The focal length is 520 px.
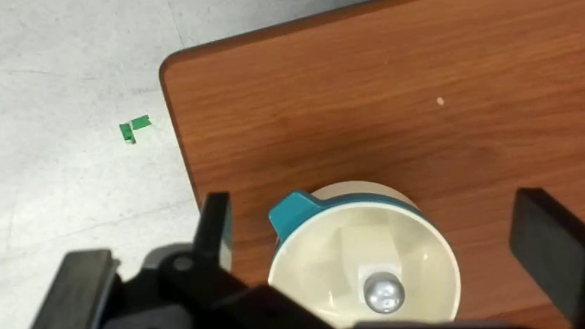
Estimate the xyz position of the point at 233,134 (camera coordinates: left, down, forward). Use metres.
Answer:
(0.044, -0.022, 0.382)

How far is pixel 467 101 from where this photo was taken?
37.1 centimetres

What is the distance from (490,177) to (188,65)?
9.26 inches

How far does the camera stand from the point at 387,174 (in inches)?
15.22

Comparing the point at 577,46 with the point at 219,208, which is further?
the point at 577,46

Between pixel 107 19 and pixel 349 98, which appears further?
pixel 107 19

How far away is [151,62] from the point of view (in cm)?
113.9

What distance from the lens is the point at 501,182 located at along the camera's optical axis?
386 mm

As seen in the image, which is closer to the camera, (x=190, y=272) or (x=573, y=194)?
(x=190, y=272)

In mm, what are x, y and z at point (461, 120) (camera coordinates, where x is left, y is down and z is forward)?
(-122, -32, 375)

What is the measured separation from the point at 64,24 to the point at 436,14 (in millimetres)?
999

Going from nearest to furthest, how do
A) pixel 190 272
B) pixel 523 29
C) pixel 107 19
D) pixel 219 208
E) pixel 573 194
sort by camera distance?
pixel 190 272 → pixel 219 208 → pixel 523 29 → pixel 573 194 → pixel 107 19

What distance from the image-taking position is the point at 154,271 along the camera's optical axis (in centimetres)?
11.4

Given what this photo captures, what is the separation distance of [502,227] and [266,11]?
821 mm

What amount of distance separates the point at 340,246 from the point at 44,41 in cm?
103.2

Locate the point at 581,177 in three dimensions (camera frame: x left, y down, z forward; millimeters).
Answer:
(-211, 10, 383)

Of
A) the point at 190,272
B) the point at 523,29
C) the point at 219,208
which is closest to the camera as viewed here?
the point at 190,272

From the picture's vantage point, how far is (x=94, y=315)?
9.6 cm

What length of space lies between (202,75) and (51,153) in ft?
3.236

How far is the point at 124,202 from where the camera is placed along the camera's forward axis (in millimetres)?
1245

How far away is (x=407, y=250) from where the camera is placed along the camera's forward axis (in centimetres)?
34.5

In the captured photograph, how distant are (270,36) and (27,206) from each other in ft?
3.656

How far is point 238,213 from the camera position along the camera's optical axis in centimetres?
39.8
